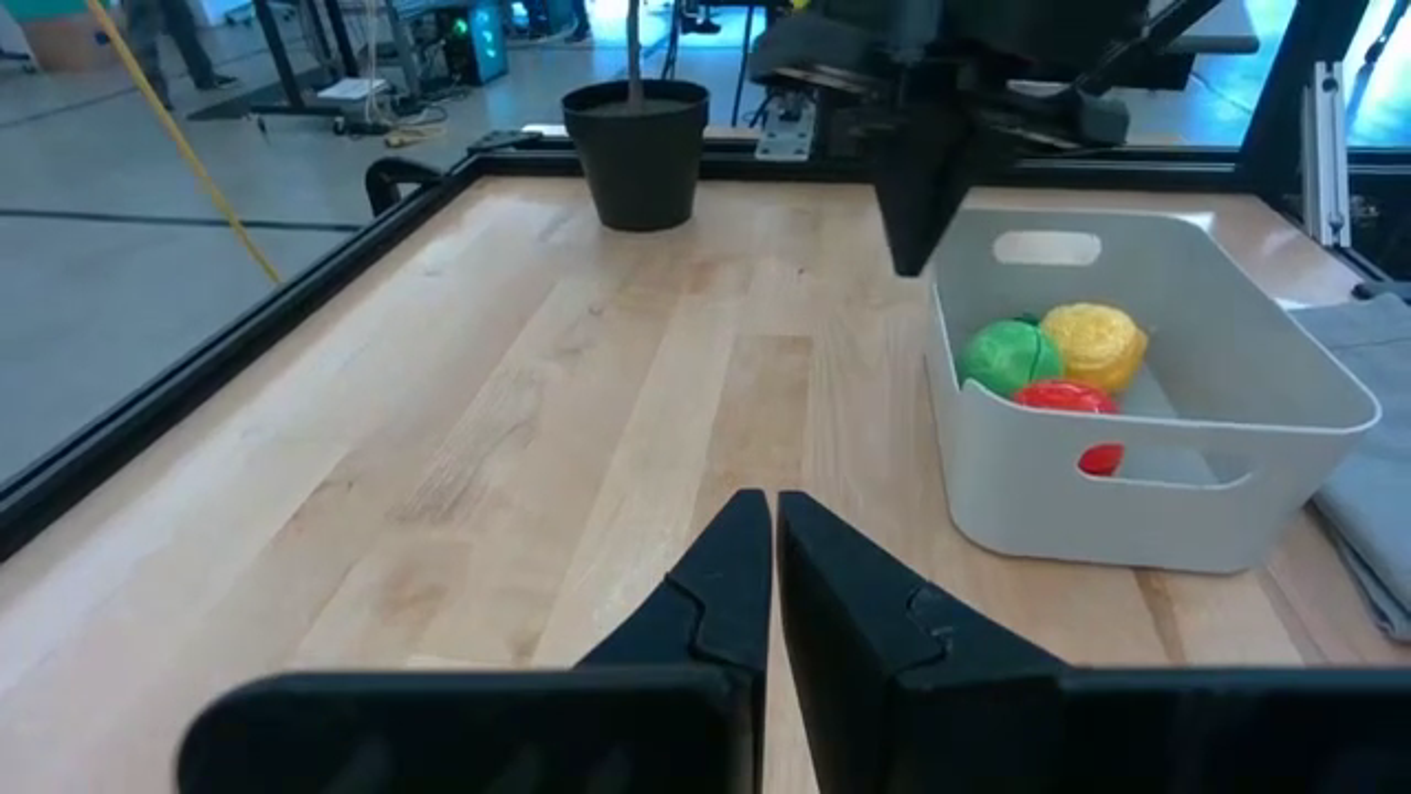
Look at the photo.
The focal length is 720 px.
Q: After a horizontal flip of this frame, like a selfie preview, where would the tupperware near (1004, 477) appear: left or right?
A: left
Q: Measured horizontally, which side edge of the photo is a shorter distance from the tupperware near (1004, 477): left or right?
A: right
